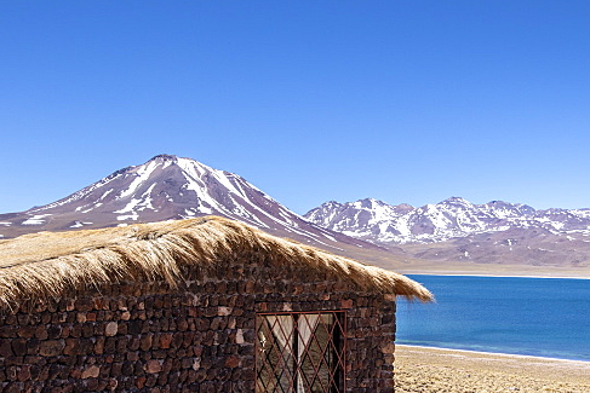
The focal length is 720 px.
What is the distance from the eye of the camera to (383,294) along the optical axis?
10.9 metres

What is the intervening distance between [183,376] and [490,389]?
15.7 meters

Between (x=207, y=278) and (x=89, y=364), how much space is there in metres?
1.82

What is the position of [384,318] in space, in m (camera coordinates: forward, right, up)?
(10.97, 1.38, -1.90)

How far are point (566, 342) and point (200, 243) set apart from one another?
45013mm

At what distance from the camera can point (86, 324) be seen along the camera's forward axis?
28.4ft

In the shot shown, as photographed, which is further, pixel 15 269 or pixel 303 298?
pixel 303 298

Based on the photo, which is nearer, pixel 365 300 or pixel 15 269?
pixel 15 269

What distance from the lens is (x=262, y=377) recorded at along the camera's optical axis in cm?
1008

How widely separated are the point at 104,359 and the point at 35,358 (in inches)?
31.0

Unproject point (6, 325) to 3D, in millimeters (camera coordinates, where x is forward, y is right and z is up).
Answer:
(8162, -3168, -1454)

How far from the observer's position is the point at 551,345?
154 ft

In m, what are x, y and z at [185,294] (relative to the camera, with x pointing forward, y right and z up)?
(9.35, -1.39, -1.28)

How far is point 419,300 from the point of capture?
1177 cm

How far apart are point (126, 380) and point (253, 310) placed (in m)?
1.91

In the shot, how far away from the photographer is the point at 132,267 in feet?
29.3

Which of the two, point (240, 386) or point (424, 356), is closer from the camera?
point (240, 386)

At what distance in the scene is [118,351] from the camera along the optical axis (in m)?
8.85

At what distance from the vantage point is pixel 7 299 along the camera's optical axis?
26.4 ft

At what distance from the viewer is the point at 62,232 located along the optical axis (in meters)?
12.7

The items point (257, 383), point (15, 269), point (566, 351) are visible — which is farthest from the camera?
point (566, 351)

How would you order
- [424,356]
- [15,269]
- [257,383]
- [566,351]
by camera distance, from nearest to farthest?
[15,269]
[257,383]
[424,356]
[566,351]

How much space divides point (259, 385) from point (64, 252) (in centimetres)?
317
